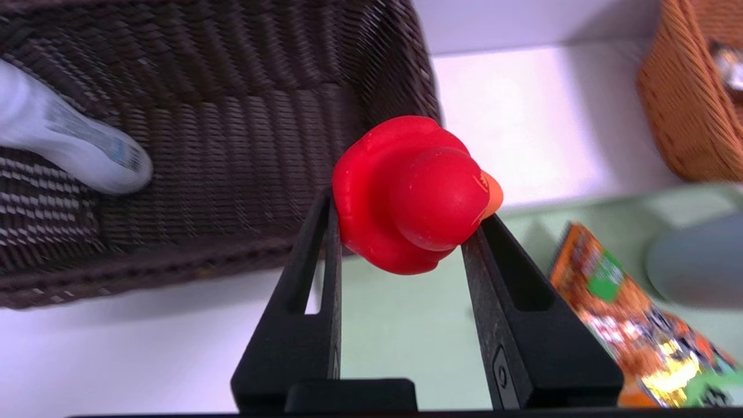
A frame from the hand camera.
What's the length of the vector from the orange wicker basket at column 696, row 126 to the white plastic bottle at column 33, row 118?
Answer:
Approximately 0.467 m.
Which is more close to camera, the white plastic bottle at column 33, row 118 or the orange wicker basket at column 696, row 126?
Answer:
The white plastic bottle.
